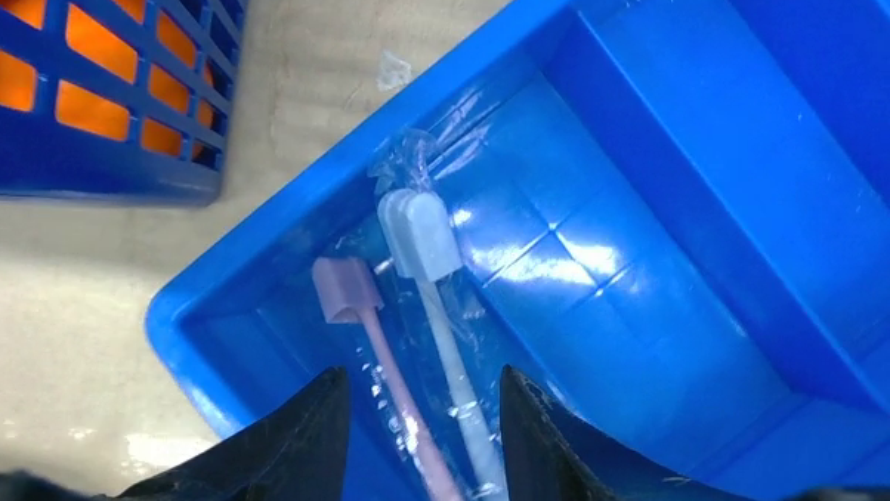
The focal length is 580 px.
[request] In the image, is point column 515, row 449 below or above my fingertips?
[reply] Below.
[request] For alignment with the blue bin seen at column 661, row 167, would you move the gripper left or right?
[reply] Right.
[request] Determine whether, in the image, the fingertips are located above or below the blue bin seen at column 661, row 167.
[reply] Below.
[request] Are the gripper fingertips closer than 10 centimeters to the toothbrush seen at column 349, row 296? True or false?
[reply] True.
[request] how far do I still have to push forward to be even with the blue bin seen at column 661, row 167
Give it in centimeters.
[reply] 9.7 centimeters.
